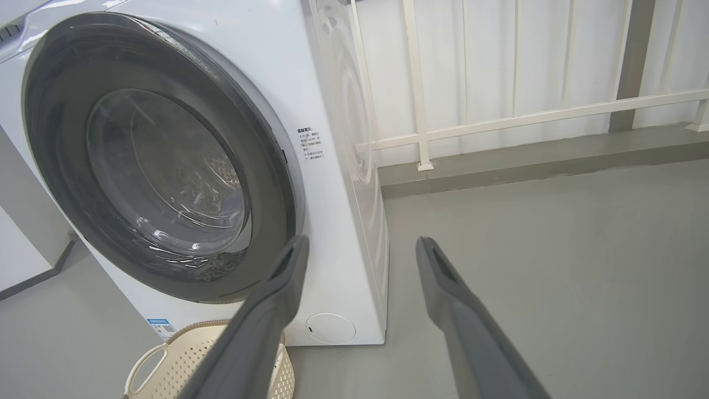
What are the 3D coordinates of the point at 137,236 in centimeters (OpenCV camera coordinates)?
(-40.0, 7.0, 48.6)

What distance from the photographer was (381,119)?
3.617ft

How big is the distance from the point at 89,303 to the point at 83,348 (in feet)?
0.766

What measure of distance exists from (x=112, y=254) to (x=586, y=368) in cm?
86.7

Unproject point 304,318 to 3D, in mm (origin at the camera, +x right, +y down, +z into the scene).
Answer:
(-98, 236, 531)

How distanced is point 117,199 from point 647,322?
1.011 meters

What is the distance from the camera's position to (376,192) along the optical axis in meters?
0.671

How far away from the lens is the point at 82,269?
1108 millimetres

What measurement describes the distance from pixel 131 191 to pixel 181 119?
204 mm

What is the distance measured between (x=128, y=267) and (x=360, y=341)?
1.540 ft

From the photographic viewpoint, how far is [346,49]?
0.505 metres

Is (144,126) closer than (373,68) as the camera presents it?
Yes

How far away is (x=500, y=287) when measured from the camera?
2.082ft

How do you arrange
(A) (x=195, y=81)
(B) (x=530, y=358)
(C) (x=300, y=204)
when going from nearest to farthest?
(A) (x=195, y=81) → (C) (x=300, y=204) → (B) (x=530, y=358)

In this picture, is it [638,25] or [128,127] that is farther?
[638,25]

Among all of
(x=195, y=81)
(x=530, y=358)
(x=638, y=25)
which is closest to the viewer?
(x=195, y=81)

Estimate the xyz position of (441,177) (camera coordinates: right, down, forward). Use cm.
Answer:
(34.8, -8.4, 106.5)

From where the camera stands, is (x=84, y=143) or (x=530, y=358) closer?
(x=84, y=143)

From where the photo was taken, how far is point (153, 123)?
417 millimetres

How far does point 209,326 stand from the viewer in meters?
0.557

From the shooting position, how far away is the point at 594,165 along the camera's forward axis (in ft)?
3.207

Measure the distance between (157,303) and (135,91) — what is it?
0.451 meters

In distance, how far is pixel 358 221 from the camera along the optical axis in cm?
44.6
